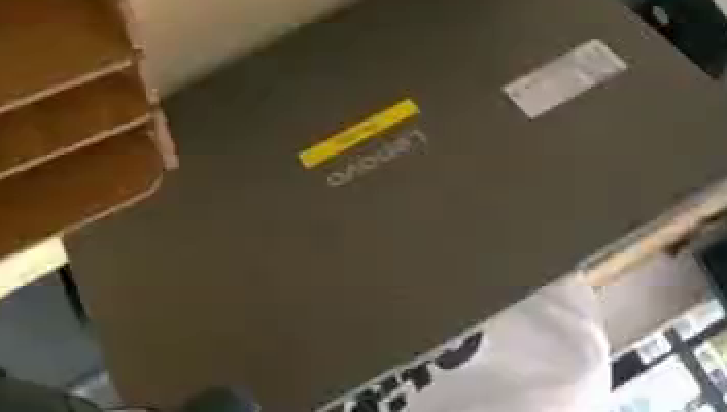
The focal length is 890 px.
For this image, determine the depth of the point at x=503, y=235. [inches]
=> roughly 18 in
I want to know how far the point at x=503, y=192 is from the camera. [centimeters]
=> roughly 47 cm
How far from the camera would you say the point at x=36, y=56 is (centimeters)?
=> roughly 32 cm
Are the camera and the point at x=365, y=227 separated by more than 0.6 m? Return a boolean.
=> false
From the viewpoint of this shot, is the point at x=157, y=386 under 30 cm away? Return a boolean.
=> false
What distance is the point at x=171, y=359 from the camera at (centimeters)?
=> roughly 44 cm
